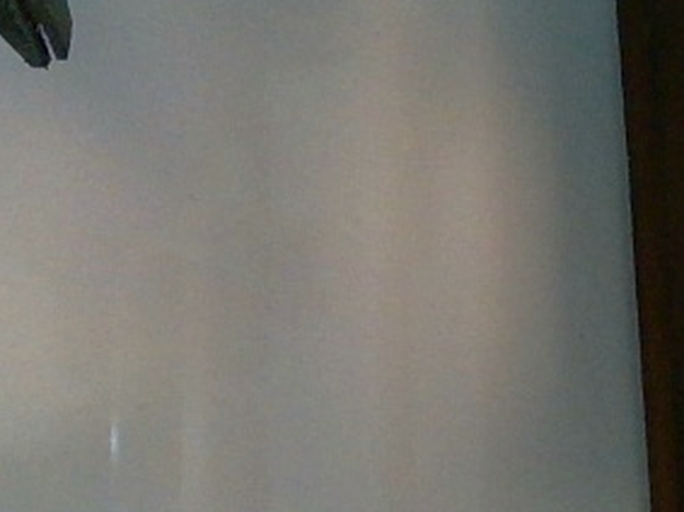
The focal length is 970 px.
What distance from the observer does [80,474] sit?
0.213 meters

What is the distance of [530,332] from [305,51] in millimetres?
95

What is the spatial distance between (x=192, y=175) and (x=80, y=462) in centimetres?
7.3

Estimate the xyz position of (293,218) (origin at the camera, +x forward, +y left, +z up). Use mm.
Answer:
(243, 12, 9)

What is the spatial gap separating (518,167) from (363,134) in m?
0.046

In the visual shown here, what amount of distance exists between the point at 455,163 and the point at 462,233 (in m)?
0.019

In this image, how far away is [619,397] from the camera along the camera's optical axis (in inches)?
10.42

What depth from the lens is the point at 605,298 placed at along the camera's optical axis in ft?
0.888

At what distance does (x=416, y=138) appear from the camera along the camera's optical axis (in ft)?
0.854

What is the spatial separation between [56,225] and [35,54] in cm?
11.5

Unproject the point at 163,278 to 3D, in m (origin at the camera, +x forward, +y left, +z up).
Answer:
(0.229, 0.042, -0.006)

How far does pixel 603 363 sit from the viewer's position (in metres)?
0.265

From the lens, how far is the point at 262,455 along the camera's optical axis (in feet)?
0.749

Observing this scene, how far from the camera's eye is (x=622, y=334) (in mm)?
270

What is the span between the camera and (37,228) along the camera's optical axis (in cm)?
22.0

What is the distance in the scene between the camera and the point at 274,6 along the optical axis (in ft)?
0.826

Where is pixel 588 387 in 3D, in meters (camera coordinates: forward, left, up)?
(0.262, -0.068, -0.036)

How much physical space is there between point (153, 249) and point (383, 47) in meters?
0.084
